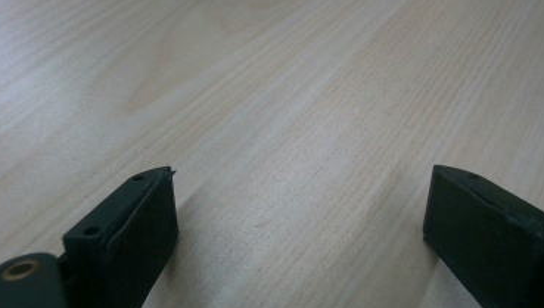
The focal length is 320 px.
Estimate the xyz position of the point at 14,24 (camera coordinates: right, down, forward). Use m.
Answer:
(-0.122, -0.061, 0.152)

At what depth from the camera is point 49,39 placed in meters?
0.15

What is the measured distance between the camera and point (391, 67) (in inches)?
5.50

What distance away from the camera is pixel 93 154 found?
11.6 centimetres

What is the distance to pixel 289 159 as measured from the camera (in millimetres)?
116

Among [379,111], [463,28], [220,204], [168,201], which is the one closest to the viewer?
[168,201]

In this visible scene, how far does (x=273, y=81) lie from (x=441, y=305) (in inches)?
3.90

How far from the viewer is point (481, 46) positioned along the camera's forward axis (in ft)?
0.48

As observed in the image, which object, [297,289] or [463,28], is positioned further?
[463,28]

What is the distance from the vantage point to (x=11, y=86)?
0.13 meters

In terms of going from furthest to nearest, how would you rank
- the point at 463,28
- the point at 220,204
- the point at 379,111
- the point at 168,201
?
1. the point at 463,28
2. the point at 379,111
3. the point at 220,204
4. the point at 168,201

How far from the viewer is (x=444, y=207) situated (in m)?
0.08

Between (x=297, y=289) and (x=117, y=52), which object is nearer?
(x=297, y=289)

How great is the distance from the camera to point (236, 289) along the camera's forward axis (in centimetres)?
9.3

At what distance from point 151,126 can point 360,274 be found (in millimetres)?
91

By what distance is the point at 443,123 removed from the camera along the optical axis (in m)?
0.12

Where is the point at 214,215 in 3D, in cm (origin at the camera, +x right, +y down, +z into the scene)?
(-1.9, 2.0, 10.5)

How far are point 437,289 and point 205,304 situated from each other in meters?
0.07

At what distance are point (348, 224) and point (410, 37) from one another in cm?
9.9

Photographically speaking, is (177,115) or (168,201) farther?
(177,115)

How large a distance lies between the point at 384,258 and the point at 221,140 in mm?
69

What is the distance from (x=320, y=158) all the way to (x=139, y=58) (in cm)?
9.1

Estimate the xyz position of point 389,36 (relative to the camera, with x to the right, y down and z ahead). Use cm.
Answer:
(5.5, -5.5, 15.0)
